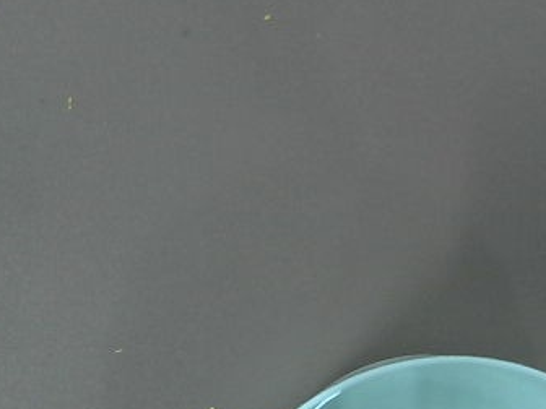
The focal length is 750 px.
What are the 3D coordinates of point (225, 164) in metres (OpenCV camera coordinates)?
(-0.014, -0.012, 0.225)

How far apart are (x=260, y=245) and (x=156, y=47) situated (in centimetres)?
6.5

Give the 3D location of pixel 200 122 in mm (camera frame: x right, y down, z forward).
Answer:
(-21, -24, 224)

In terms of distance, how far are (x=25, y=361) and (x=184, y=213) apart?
6.3 cm

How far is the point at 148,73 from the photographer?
22.4cm

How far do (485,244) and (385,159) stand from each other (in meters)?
0.039

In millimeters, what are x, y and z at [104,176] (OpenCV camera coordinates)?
(-48, -8, 227)

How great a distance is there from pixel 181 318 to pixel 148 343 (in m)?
0.012

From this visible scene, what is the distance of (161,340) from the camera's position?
22.9 centimetres

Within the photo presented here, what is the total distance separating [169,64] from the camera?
0.733 ft

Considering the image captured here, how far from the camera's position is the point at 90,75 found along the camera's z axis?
22.5cm

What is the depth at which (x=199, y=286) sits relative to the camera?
8.94 inches

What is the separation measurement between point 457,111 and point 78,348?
13.1cm

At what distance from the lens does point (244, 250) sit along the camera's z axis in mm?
226

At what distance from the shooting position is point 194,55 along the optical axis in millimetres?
223

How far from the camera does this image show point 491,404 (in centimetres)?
21.3

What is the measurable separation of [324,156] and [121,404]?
94 mm

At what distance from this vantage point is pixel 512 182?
22.0 centimetres
